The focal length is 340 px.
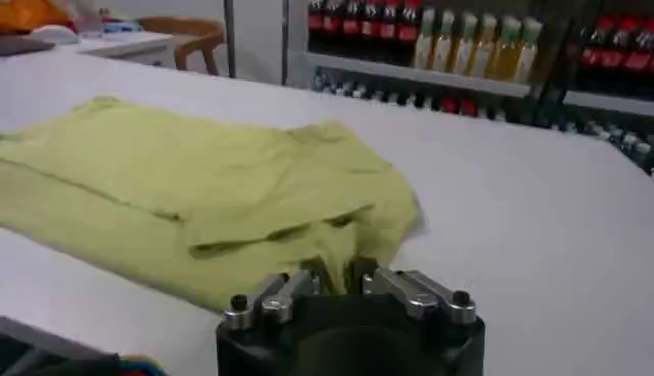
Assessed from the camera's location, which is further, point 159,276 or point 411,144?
point 411,144

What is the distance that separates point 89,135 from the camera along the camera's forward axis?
0.449 meters

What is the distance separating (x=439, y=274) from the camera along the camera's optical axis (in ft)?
0.934

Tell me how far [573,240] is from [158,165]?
1.516 feet

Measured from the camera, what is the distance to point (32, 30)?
3.191ft

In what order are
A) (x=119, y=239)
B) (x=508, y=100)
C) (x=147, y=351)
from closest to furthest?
(x=147, y=351) < (x=119, y=239) < (x=508, y=100)

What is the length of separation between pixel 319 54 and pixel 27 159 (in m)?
1.139

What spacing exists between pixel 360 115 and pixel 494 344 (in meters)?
0.447

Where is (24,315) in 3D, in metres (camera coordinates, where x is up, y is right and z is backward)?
(-0.080, -0.203, -0.222)

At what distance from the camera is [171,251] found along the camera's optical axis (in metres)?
0.282

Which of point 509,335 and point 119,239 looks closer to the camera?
point 509,335

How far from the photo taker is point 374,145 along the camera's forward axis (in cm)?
50.1

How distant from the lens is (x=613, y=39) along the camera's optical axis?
1.112 meters

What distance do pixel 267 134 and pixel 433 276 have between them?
1.023 feet

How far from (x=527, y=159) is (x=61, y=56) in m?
1.016

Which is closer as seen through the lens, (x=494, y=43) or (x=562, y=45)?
(x=562, y=45)

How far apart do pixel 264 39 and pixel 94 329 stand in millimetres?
2043

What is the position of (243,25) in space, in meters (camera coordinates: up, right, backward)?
(0.997, -0.514, -1.979)

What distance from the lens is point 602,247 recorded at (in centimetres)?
33.3

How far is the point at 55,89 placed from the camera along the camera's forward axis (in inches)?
23.65

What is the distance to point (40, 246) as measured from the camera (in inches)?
10.81

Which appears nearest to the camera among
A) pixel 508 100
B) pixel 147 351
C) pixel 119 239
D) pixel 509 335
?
pixel 147 351

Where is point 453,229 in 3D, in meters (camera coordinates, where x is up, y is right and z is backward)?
(-0.035, 0.123, -0.339)
